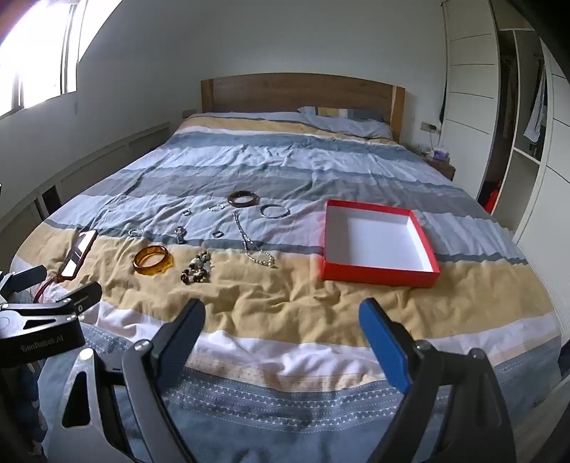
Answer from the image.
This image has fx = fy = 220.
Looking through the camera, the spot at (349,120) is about 147cm away.
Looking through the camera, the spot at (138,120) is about 142cm away.
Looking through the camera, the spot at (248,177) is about 67cm away.
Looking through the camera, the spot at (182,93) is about 167cm away.
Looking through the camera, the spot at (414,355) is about 6cm away.
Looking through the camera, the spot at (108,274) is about 32cm away.
